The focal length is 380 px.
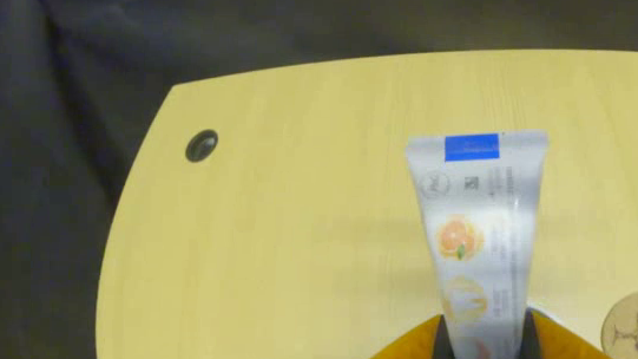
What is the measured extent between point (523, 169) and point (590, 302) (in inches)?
11.62

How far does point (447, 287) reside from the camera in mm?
110

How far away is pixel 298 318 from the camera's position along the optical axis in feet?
1.263

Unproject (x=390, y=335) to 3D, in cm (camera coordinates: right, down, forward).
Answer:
(5.7, 17.2, 33.8)

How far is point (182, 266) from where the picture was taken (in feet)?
1.584

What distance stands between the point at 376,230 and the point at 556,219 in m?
0.195

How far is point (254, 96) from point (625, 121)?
576 mm

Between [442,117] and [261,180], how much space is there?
260 mm

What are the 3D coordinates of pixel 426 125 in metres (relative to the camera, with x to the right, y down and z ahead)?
(0.136, -0.079, 0.466)

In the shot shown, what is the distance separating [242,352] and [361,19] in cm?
52.5

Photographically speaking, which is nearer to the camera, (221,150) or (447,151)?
(447,151)

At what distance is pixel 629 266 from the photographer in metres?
0.271

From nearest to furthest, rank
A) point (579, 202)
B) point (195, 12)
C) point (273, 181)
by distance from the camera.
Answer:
point (579, 202), point (273, 181), point (195, 12)

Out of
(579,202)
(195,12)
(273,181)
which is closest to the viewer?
(579,202)

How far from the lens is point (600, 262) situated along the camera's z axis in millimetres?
288

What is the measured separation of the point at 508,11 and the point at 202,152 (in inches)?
20.37

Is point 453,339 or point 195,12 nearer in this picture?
point 453,339

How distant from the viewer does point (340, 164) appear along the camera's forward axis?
478 millimetres

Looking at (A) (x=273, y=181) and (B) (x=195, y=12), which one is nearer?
(A) (x=273, y=181)

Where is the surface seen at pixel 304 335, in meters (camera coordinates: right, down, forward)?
(-0.029, 0.181, 0.372)

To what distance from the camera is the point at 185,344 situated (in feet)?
1.375

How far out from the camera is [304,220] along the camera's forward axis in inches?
17.70

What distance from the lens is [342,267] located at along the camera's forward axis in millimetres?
399
